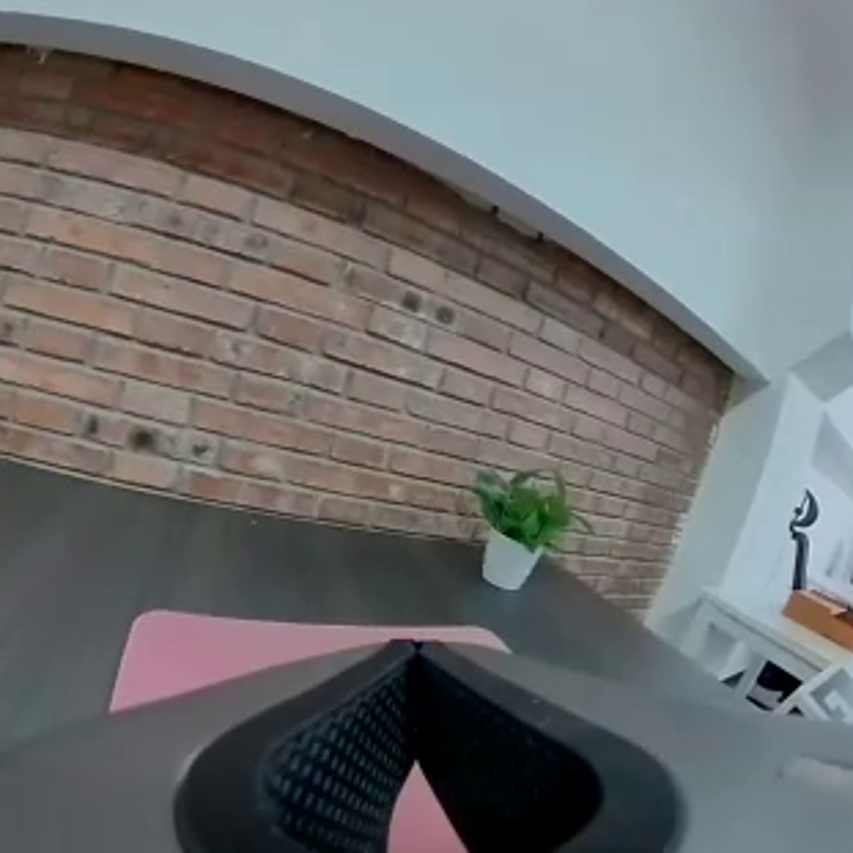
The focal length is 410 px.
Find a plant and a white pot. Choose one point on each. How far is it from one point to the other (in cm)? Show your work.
Plant: pixel (530, 508), depth ≈ 72.6 cm
White pot: pixel (511, 563), depth ≈ 71.2 cm
Gap in the image plane ≈ 10.4 cm
Depth gap = 72.6 − 71.2 = 1.4 cm
Total distance = √(gap in the image plane² + depth gap²) = √(10.4² + 1.4²) = 10.5 cm
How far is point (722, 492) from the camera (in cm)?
116.1
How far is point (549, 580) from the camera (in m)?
0.819
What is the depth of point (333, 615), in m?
0.485
